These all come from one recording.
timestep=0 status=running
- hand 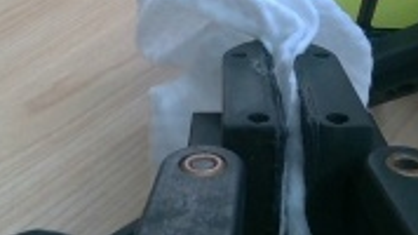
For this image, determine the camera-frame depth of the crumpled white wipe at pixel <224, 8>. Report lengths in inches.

Roughly 4.1 in.

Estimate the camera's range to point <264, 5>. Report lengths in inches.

Roughly 3.8 in.

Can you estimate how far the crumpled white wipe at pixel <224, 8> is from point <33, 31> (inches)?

Roughly 4.8 in.

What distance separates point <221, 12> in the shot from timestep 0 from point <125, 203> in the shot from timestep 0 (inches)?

Roughly 3.3 in.

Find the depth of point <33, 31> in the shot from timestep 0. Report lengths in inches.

Roughly 7.9 in.

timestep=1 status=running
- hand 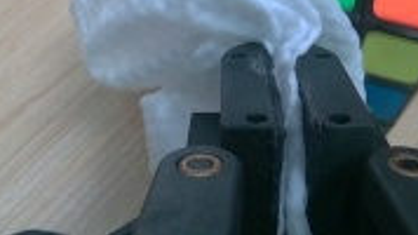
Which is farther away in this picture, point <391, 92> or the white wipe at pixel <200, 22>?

Point <391, 92>.

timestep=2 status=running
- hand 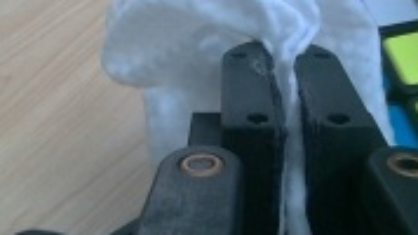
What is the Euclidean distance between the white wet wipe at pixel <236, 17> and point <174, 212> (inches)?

Roughly 1.9 in.

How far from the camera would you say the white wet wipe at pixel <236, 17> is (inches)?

Roughly 3.9 in.

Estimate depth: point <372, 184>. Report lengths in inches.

Roughly 2.8 in.

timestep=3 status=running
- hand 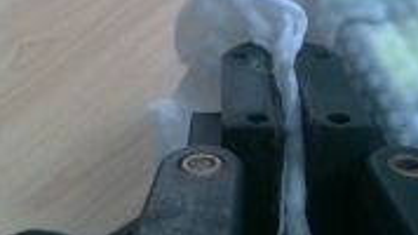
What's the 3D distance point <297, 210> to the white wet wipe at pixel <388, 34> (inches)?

Roughly 1.4 in.

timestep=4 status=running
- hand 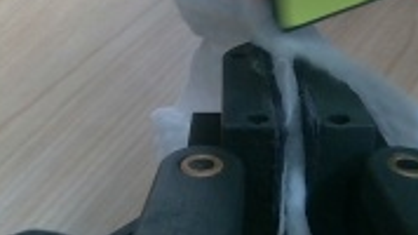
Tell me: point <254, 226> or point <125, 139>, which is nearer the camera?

Point <254, 226>.

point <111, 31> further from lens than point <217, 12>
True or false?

True.

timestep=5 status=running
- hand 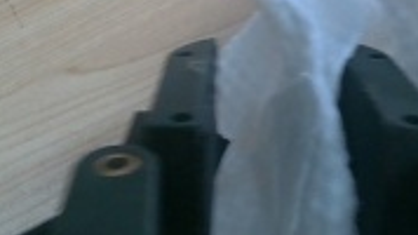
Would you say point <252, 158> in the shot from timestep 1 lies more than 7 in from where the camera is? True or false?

False.

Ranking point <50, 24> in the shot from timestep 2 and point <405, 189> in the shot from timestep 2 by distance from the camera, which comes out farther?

Point <50, 24> in the shot from timestep 2.

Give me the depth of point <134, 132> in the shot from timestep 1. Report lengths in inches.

Roughly 6.1 in.

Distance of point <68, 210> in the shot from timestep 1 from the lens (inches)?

Roughly 5.8 in.

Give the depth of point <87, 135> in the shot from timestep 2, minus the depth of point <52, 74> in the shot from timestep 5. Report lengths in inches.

2.1 in.

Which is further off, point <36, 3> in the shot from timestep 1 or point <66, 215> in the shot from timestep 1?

Point <36, 3> in the shot from timestep 1.

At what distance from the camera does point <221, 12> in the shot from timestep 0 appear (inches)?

Roughly 4.1 in.

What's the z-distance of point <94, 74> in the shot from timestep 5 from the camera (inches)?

Roughly 6.0 in.

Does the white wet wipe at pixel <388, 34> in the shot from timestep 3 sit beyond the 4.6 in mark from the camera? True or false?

False.

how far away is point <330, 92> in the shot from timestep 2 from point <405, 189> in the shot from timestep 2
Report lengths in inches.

Roughly 0.9 in.

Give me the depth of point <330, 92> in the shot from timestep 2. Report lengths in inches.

Roughly 3.3 in.

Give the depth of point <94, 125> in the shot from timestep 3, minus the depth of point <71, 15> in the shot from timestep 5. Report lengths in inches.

1.5 in.

